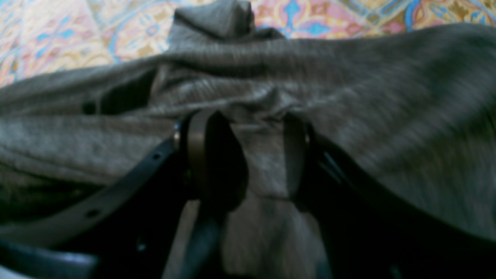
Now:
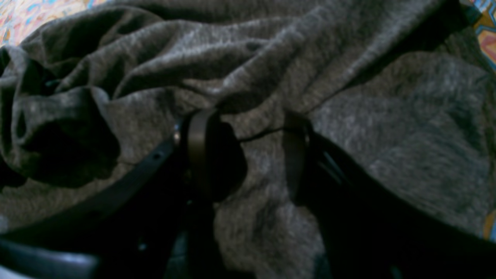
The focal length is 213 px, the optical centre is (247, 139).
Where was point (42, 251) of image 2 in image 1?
on the gripper
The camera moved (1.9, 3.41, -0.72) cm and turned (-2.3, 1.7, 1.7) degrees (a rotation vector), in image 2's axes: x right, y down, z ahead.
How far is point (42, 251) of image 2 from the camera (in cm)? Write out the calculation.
In image 1: it moves with the camera, so can't triangulate
Estimated depth ≈ 4.0 cm
